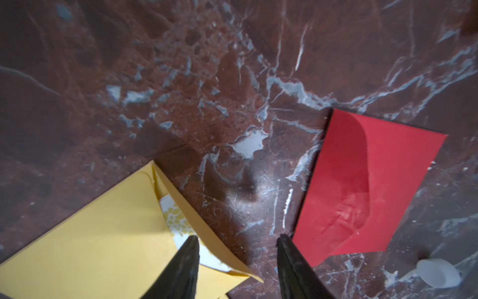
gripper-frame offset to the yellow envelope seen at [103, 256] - left by 3.1 in, down by 0.4 in, back by 0.0 in
